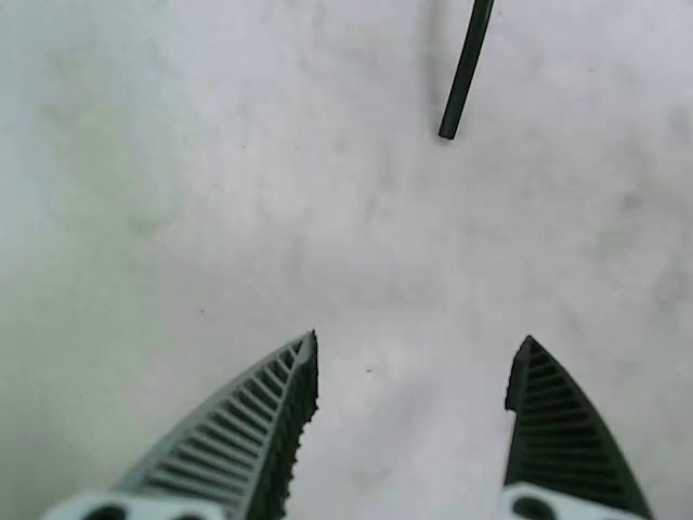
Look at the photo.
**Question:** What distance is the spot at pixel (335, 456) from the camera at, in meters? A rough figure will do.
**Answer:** Maybe 0.16 meters.

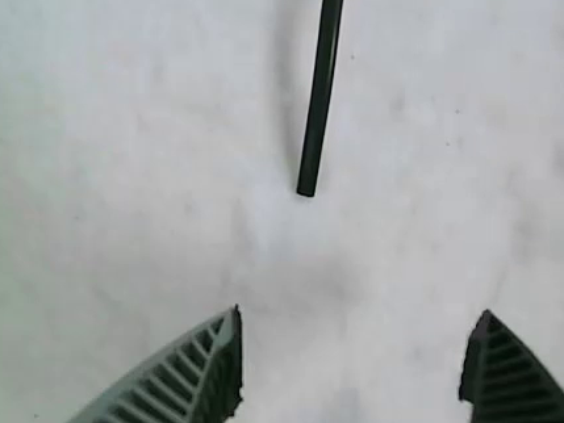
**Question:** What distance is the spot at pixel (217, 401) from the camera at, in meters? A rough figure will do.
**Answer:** Maybe 0.10 meters.

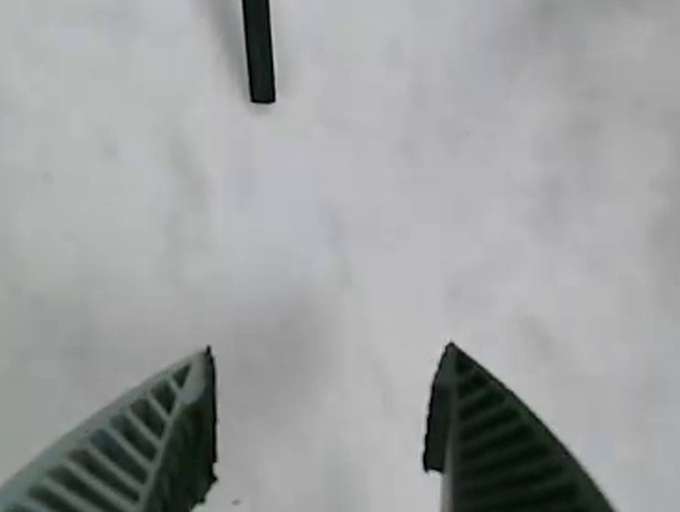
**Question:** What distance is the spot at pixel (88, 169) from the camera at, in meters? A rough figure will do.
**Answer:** Maybe 0.16 meters.

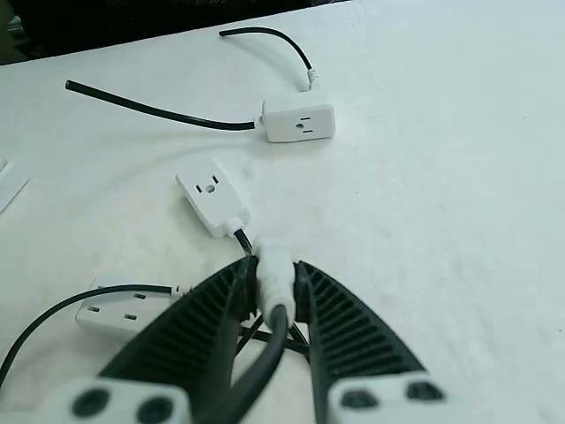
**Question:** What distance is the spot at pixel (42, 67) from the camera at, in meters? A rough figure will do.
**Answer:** Maybe 0.39 meters.

